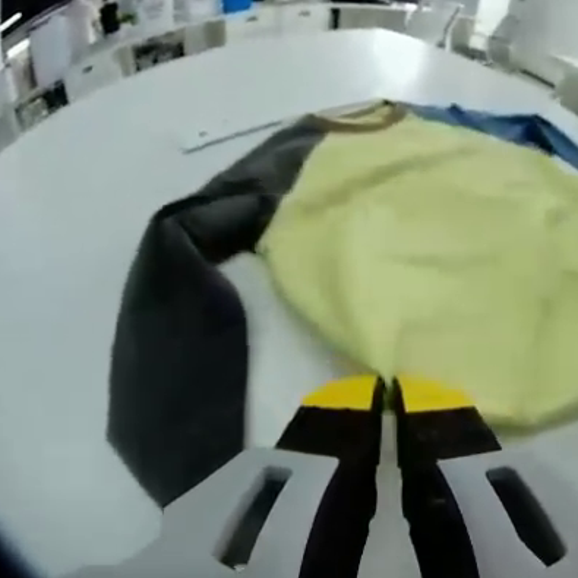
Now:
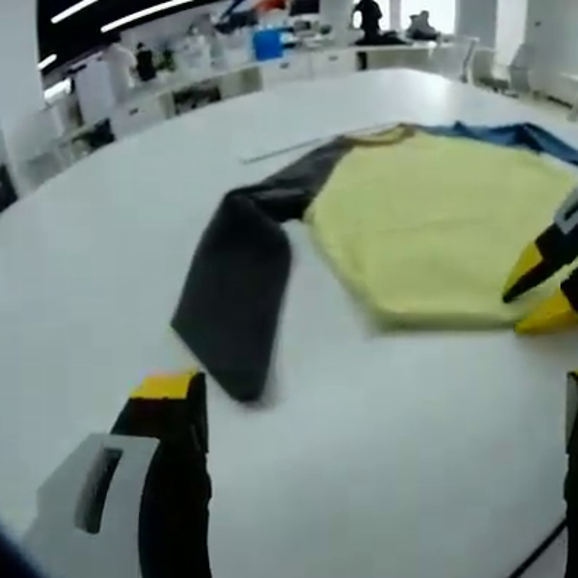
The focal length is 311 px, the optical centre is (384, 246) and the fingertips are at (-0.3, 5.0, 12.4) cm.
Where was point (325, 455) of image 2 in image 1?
out of view
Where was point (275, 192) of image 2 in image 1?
[222, 204]
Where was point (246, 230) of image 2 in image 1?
[176, 281]
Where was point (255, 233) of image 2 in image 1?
[188, 284]
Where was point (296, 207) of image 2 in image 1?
[250, 229]
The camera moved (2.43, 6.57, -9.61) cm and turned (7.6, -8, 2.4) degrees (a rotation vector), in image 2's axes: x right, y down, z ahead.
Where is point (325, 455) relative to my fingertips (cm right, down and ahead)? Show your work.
In image 1: out of view, so can't triangulate
Estimated depth ≈ 14.3 cm
Right of the camera ≈ -3.3 cm
Down from the camera ≈ 11.7 cm
Offset = (right, down, depth) - fingertips = (-3.3, 11.7, 14.3) - (-0.3, 5.0, 12.4) = (-3.0, 6.7, 1.9) cm
Between the fingers? no
